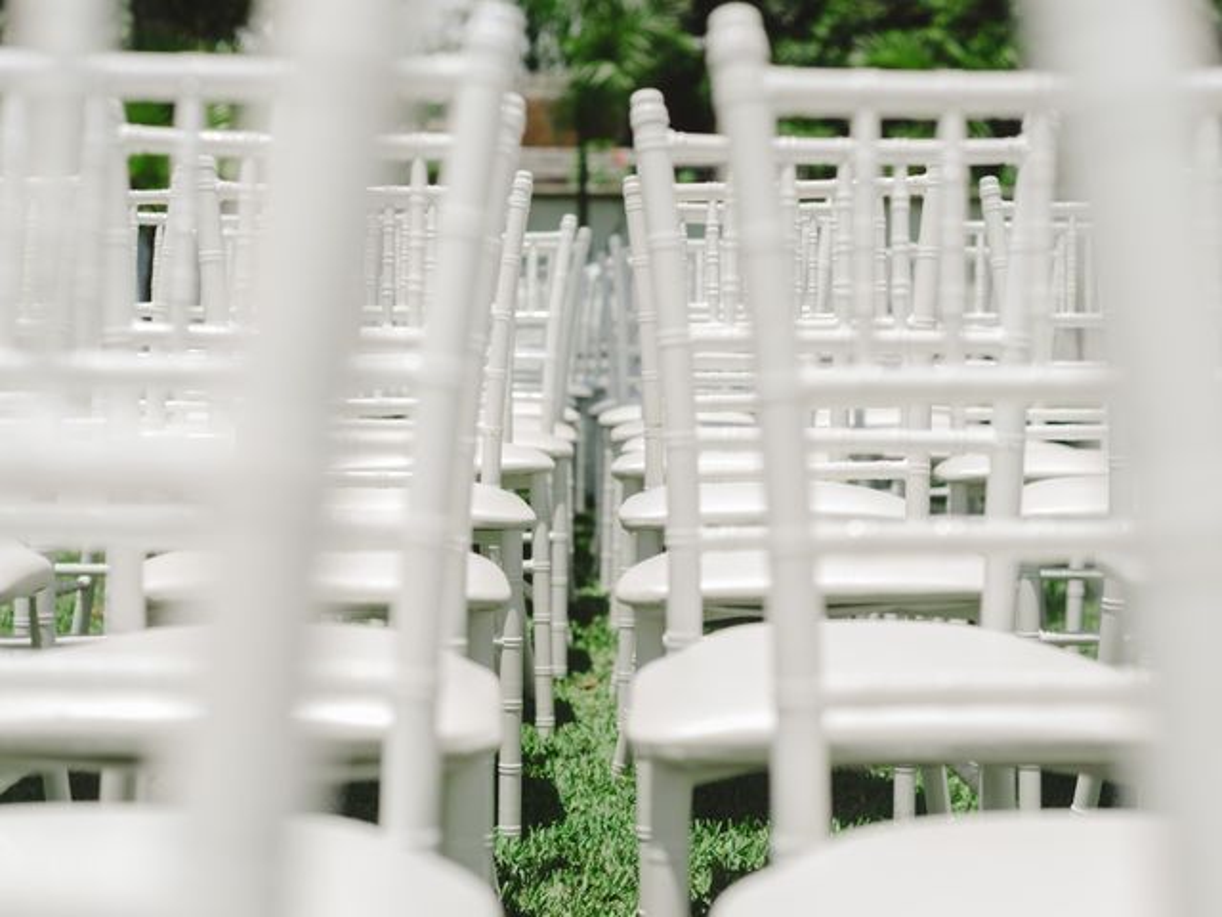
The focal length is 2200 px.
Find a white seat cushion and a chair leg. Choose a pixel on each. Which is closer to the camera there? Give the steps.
White seat cushion: at (907, 709), depth ≈ 173.9 cm
Chair leg: at (512, 696), depth ≈ 299.9 cm
Comparison: 173.9 < 299.9
Closer to the camera: white seat cushion
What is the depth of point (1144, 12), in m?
1.299
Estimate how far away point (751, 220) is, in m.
1.681
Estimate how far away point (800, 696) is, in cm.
168.3
